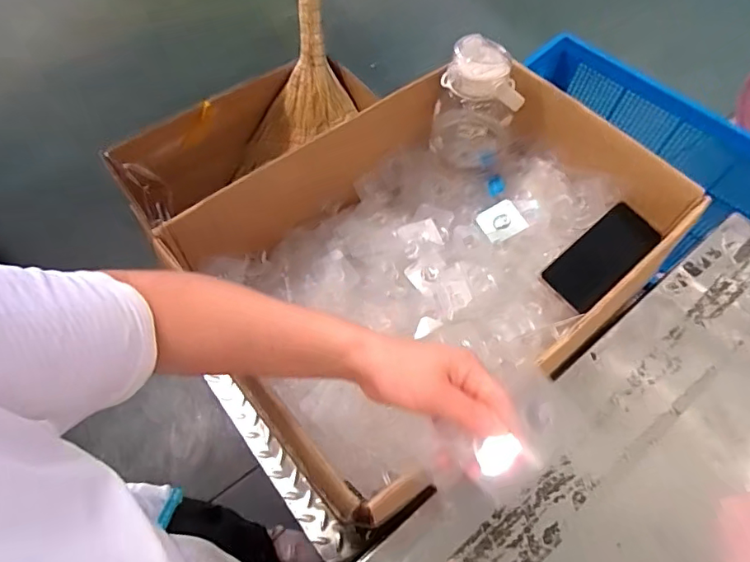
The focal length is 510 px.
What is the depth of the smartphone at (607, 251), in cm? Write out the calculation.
Edge pixels: (561, 297), (644, 218)
Actual span across the view ≈ 14.7 cm
Apparent span = √((644 − 561)² + (297 − 218)²) = 115 px
Depth = focal length × actual span ÷ apparent span = 510 × 14.7 ÷ 115 = 65.2 cm
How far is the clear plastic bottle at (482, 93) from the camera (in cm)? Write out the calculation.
Edge pixels: (498, 43), (454, 168)
Actual span across the view ≈ 18.3 cm
Apparent span = √((498 − 454)² + (168 − 43)²) = 133 px
Depth = focal length × actual span ÷ apparent span = 510 × 18.3 ÷ 133 = 70.2 cm
